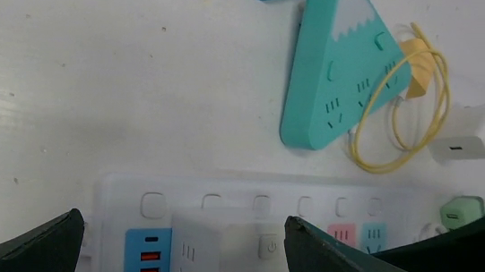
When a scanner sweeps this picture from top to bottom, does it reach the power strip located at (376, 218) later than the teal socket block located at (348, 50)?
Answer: yes
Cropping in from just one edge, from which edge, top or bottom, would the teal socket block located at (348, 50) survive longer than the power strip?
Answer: bottom
